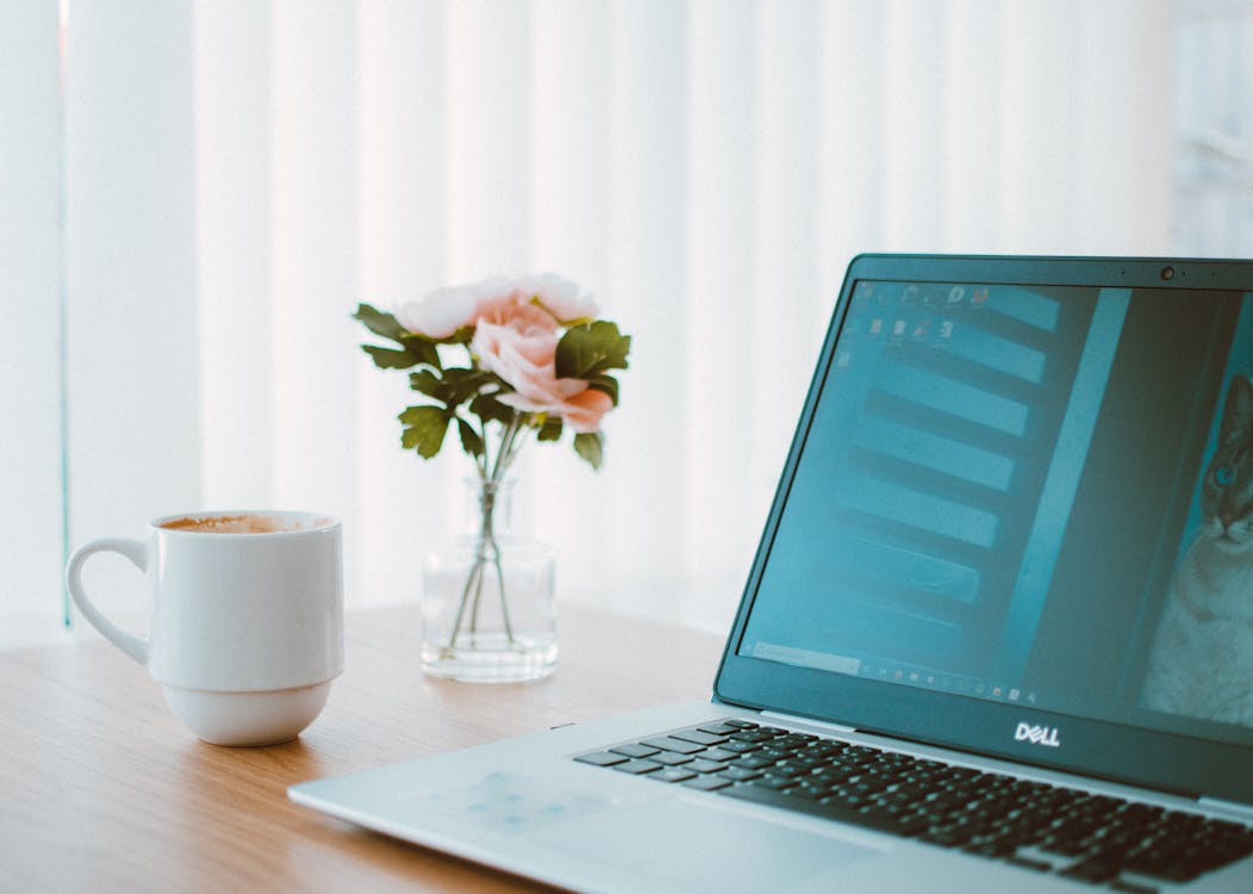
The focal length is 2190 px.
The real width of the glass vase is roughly 0.07 m.
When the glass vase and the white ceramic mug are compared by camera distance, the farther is the glass vase.
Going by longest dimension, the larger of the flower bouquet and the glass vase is the flower bouquet.
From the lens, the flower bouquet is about 1.10 m away.
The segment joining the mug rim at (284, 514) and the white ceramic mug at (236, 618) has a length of 0.08 m.
